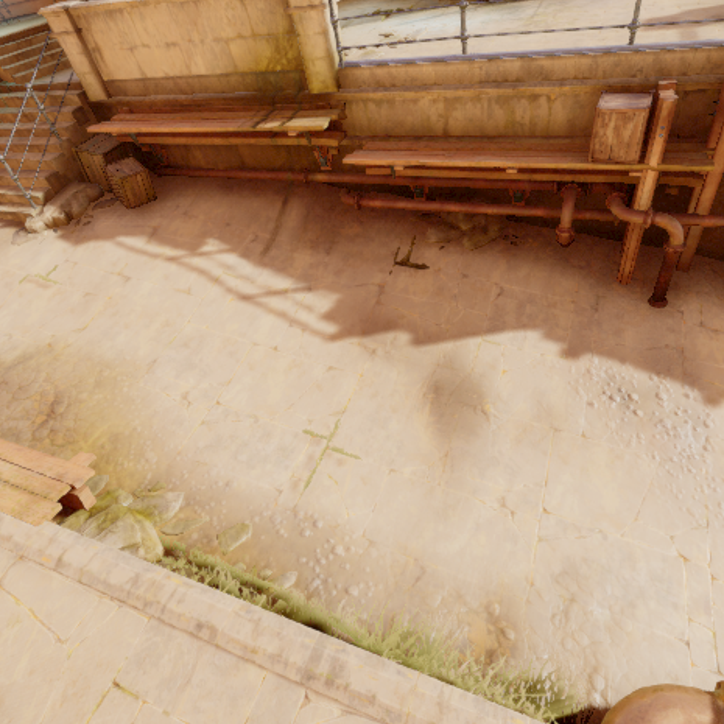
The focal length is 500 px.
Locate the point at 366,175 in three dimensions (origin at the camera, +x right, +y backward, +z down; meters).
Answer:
(0.08, -8.07, -3.10)

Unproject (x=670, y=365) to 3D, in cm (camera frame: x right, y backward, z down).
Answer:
(402, -644, 3)

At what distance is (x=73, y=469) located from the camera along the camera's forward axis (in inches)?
216

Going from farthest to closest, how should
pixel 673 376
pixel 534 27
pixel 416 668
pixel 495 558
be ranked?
pixel 534 27 > pixel 673 376 > pixel 495 558 > pixel 416 668

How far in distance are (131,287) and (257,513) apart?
446 centimetres

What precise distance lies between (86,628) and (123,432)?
2.58m

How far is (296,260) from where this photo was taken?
816 centimetres

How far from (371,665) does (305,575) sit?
1569 millimetres

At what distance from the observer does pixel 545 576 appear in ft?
16.7

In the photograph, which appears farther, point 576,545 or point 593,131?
point 593,131

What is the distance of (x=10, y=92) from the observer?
1001 cm

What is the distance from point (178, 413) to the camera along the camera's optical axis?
6533mm

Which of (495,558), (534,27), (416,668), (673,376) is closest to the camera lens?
(416,668)

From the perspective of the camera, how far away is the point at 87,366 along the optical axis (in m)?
7.01

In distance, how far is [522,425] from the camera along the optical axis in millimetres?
6171

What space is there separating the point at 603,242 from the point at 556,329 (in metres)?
1.74

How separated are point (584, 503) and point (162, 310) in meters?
6.33

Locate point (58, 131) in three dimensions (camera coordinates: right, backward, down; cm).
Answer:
(-563, -913, -429)

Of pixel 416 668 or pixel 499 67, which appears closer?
pixel 416 668

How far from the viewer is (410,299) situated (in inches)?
294

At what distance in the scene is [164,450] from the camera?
20.3ft

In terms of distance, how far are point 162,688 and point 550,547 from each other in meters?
3.77

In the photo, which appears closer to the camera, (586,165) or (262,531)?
(262,531)
